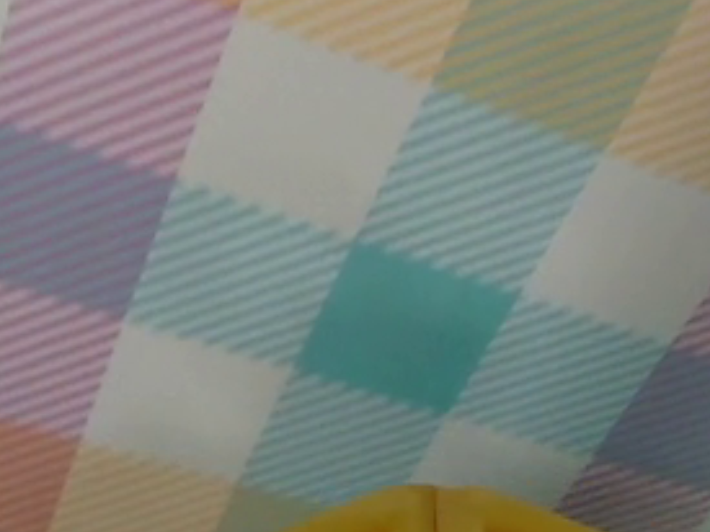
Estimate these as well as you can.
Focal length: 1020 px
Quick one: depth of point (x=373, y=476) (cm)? Approx. 57.6 centimeters.
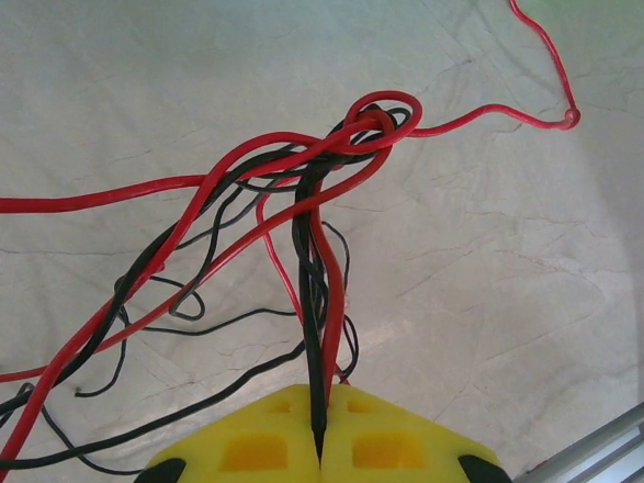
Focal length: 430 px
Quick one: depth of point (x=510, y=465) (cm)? Approx. 29.3 centimeters.
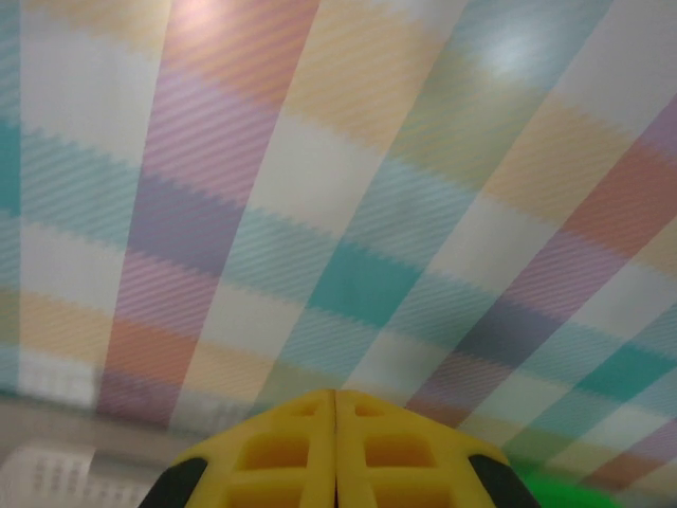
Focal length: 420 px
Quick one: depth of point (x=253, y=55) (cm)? Approx. 28.3 centimeters.
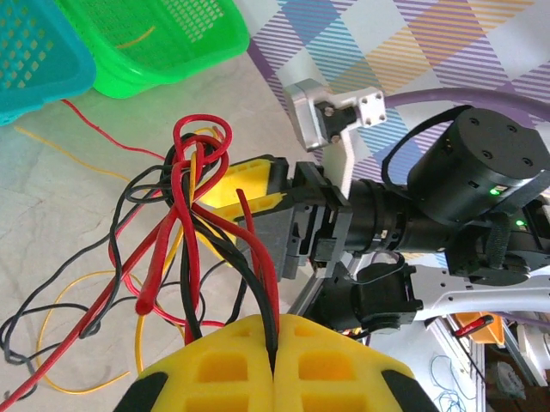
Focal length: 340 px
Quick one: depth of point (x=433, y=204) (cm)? Approx. 22.2 centimeters.
